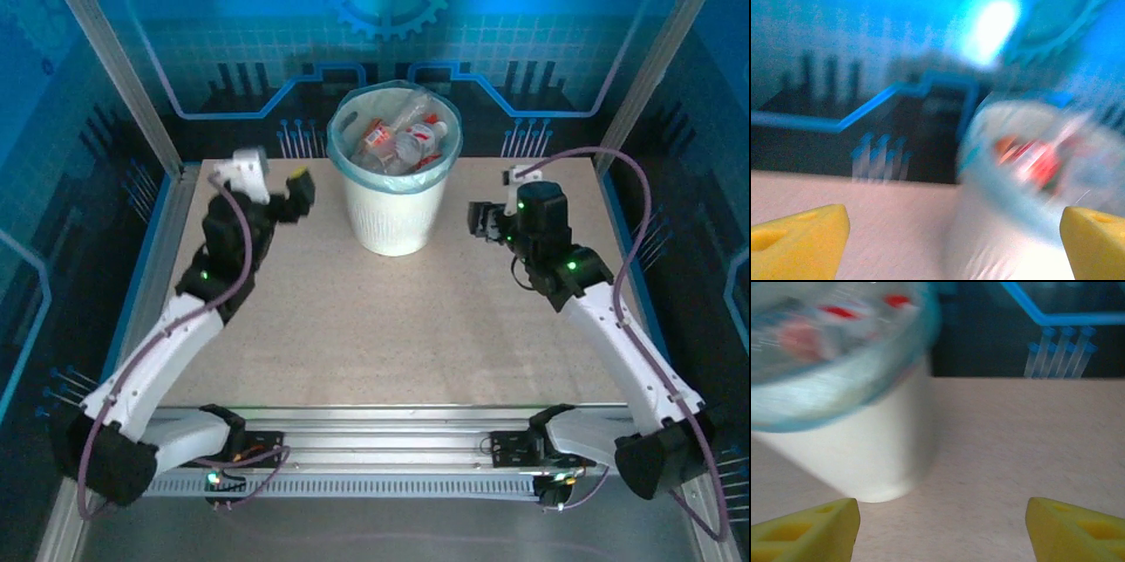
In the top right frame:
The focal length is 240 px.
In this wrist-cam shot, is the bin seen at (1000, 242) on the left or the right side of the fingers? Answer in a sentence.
The lateral correction needed for the bin seen at (1000, 242) is to the right.
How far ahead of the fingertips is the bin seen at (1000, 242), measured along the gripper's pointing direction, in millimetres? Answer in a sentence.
The remaining forward travel before the fingers are even with the bin seen at (1000, 242) is 127 mm.
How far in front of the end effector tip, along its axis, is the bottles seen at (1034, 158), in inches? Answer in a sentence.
Along where the gripper points, the separation between its tips and the bottles seen at (1034, 158) is 8.3 in.
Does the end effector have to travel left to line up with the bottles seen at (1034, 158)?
No
